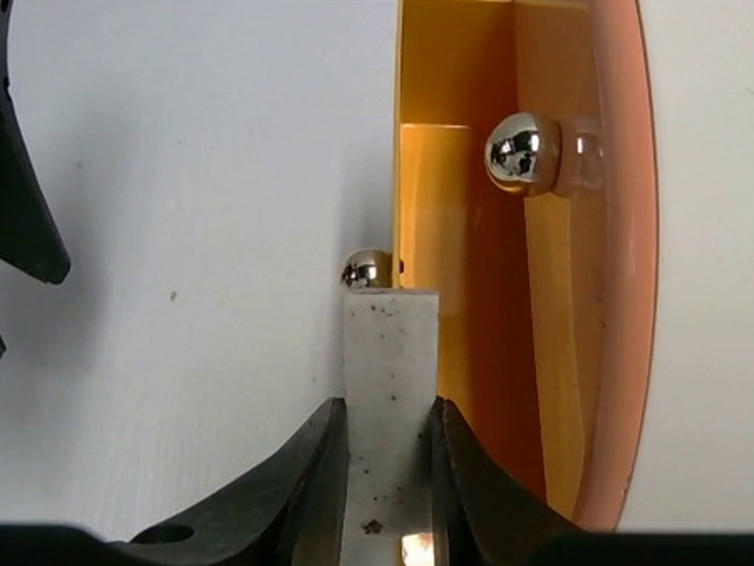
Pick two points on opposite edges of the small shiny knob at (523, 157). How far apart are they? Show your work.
Physical size ≈ 2.1 cm
Edge pixels: (523, 113), (523, 193)
Apparent size = 193 - 113 = 80 px
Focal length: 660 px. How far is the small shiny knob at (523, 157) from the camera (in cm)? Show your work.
Depth = focal length * physical size / apparent size = 660 * 2.1 / 80 = 17.3 cm
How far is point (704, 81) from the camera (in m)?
0.135
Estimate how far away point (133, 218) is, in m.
0.413
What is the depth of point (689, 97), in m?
0.133
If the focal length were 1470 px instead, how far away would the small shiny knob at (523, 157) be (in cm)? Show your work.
Depth = focal length * physical size / apparent size = 1470 * 2.1 / 80 = 38.6 cm
